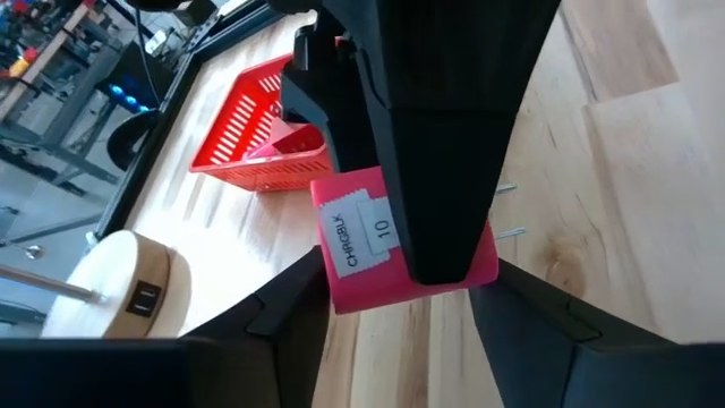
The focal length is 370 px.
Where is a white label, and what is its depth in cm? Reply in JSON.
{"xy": [356, 217], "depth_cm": 7.8}
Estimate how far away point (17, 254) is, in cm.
276.3
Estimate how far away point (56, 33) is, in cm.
276.3
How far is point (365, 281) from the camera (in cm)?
7.7
